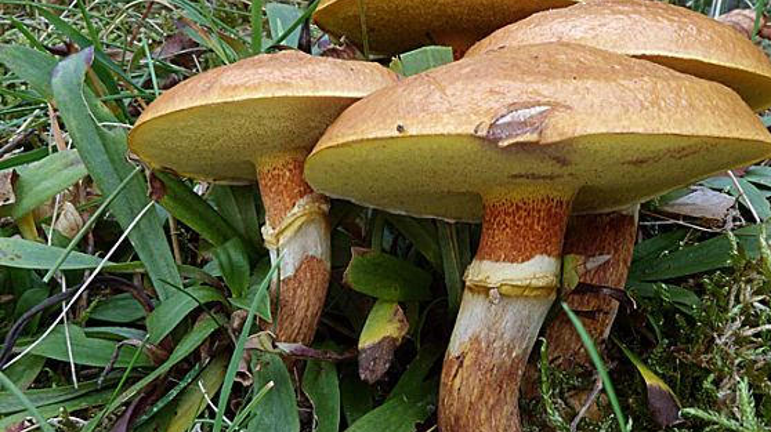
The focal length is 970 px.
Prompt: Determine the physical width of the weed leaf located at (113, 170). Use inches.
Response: roughly 0.4 inches

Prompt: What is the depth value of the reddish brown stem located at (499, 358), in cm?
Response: roughly 22.1 centimeters

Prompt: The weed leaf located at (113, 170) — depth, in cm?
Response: roughly 24.3 centimeters

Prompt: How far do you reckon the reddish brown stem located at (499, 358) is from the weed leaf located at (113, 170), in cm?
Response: roughly 10.7 centimeters

